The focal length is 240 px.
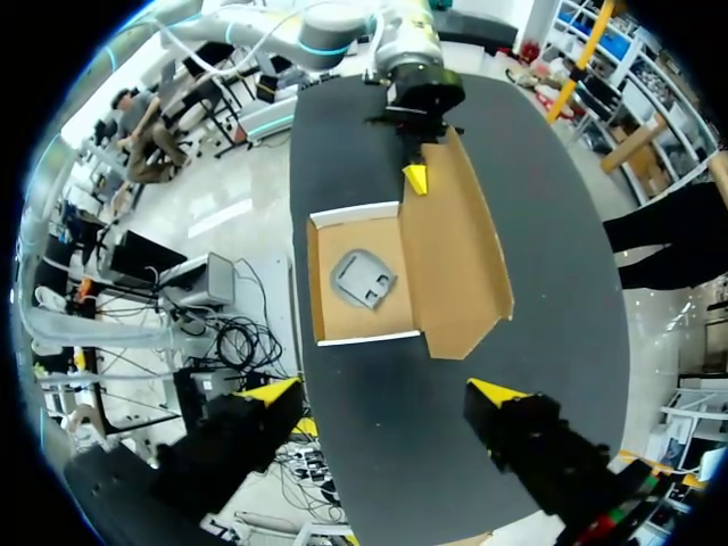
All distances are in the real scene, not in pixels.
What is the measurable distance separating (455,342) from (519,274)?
0.725 ft

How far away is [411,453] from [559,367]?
30.1 centimetres

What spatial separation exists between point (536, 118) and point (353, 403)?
83.9 cm

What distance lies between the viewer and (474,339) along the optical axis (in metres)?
0.20

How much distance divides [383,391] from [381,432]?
7.0 cm

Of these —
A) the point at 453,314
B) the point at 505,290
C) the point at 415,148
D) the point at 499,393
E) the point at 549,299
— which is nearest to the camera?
the point at 499,393

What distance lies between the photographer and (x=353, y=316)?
0.36 metres

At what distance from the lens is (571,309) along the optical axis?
1.132 ft

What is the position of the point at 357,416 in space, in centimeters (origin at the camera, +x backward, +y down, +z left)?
(-33.3, 19.5, 3.5)

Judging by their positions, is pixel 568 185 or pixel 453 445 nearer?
pixel 453 445

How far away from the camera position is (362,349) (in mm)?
351

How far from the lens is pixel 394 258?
374 millimetres

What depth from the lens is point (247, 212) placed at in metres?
1.29

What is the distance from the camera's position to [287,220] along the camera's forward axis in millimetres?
1259

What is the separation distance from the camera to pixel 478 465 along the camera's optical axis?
0.999 feet

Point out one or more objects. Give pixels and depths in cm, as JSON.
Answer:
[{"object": "tray", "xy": [354, 212], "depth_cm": 35.2}]

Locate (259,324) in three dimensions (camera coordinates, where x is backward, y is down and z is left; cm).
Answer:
(-102.2, 15.9, 57.0)

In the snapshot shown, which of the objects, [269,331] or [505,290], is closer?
[505,290]
